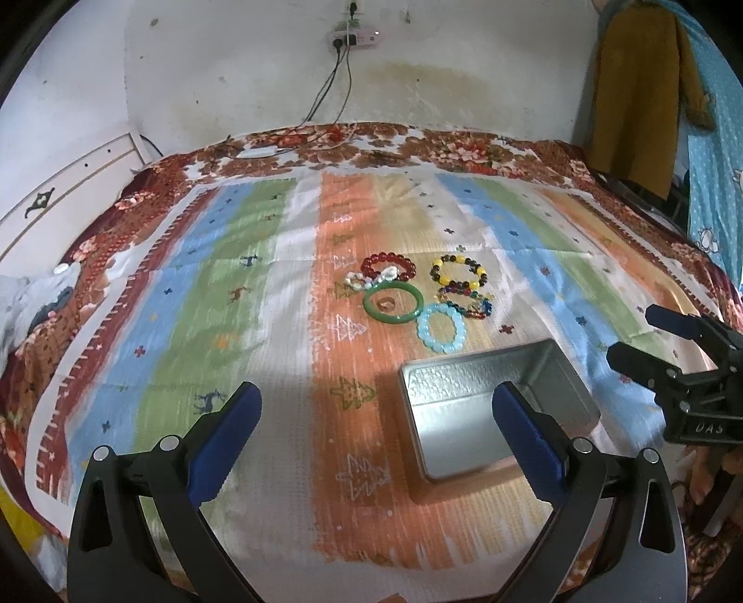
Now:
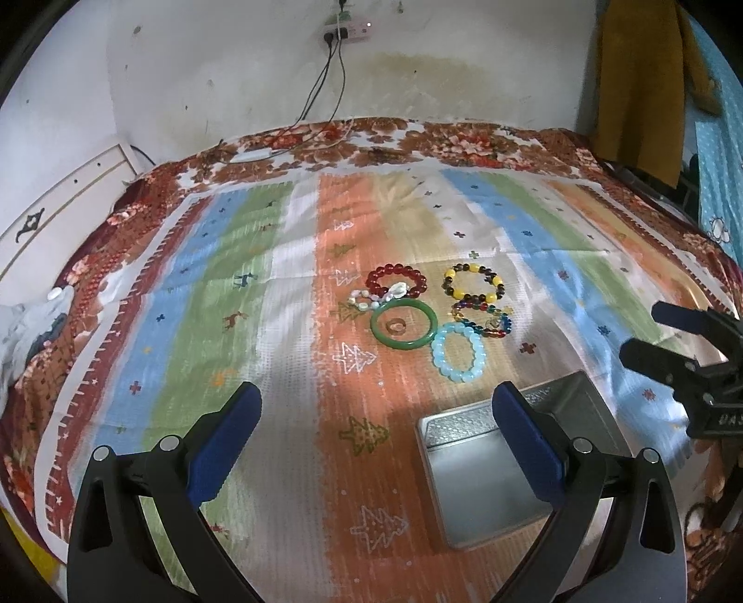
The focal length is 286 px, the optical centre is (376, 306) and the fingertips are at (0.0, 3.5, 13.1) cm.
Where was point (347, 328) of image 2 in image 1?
[342, 303]
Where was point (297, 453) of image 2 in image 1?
[291, 405]
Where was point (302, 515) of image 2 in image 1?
[291, 462]
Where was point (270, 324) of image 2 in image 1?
[273, 297]
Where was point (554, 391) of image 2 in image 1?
[526, 358]
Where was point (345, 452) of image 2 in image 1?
[334, 406]
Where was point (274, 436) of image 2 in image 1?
[270, 390]
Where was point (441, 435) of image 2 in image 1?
[422, 392]
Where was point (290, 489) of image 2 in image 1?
[281, 436]
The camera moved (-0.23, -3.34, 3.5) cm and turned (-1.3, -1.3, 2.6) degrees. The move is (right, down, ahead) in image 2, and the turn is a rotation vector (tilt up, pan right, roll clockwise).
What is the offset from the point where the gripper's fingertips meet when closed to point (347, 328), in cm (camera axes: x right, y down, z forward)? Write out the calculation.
Same point in image 1: (342, 303)
Lens distortion: small
Without the rotation = (342, 303) rotated by (1.3, 1.3, -2.6) degrees = (348, 298)
Shift in y = 298 - 328 = -30 px
Pixels from centre = 298 - 306 = -8 px
Depth = (focal length * move down - pixels from centre * move ahead) / shift = (286 * (-3.34) - (-8) * 3.5) / (-30) = (-955.24 - (-28)) / (-30) = -927.24 / (-30) = 30.9 cm
Right of the camera = (x - centre x) * depth / focal length = (347 - 376) * 30.9 / 286 = -3.1 cm
Down from the camera = (y - centre y) * depth / focal length = (328 - 306) * 30.9 / 286 = 2.4 cm
From the fingertips = (right, down, depth) - fingertips = (-3.1, 2.4, 30.9) - (0.0, 3.5, 13.1) = (-3.1, -1.1, 17.8) cm
Would the fingertips close on that exact spot? no
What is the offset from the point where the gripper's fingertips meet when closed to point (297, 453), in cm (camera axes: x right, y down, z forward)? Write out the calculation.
Same point in image 1: (291, 405)
Lens distortion: too large to triangulate
Depth by eye ≈ 20.5 cm
Right of the camera ≈ -6.4 cm
Down from the camera ≈ 12.0 cm
From the fingertips = (right, down, depth) - fingertips = (-6.4, 12.0, 20.5) - (0.0, 3.5, 13.1) = (-6.4, 8.5, 7.4) cm
Would the fingertips close on that exact spot? no
